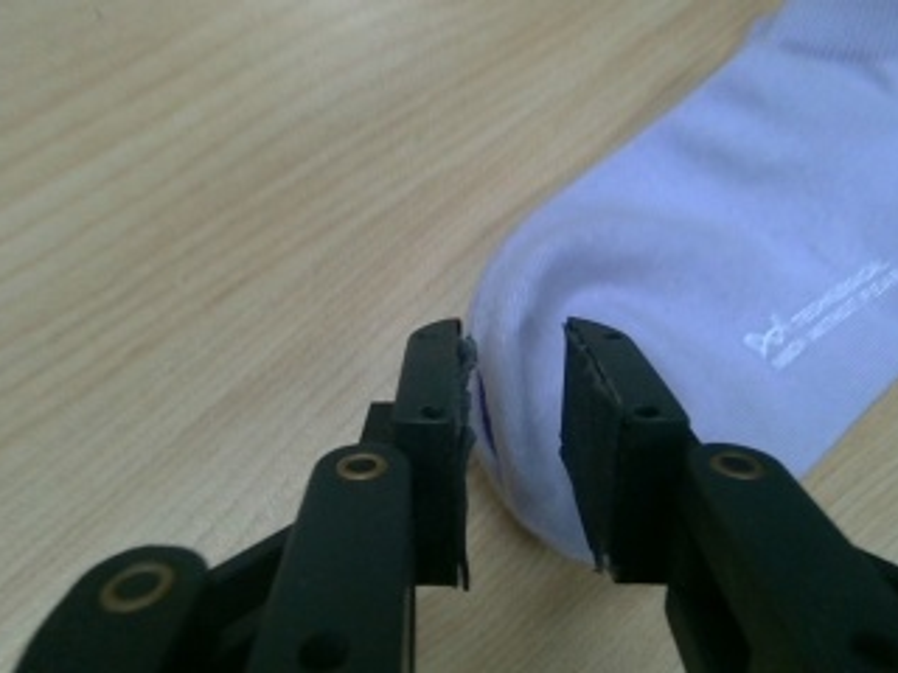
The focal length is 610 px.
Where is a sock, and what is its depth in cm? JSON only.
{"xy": [784, 239], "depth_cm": 14.4}
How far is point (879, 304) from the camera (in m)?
0.143
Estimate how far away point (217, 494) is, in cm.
12.7
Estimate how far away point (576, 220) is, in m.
0.138
